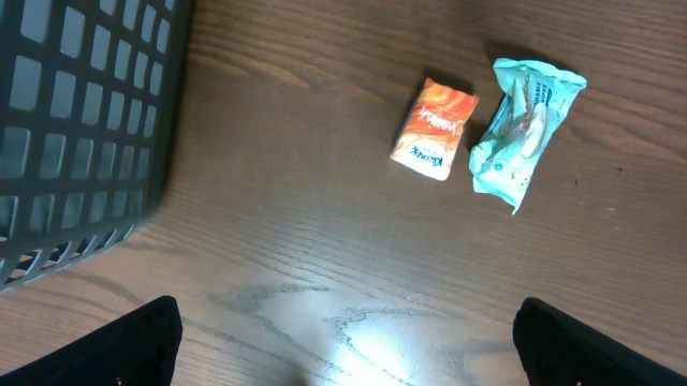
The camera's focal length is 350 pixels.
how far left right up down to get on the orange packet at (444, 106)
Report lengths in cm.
right by 8.1 cm / up by 1.1 cm
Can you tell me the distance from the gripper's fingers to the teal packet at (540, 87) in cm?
roughly 25.8 cm
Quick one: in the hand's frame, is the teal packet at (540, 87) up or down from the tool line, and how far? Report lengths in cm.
up by 2.8 cm
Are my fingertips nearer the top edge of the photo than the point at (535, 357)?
yes
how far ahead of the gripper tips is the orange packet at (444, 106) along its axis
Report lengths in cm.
roughly 21.6 cm
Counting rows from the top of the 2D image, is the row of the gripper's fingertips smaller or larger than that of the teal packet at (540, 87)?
larger
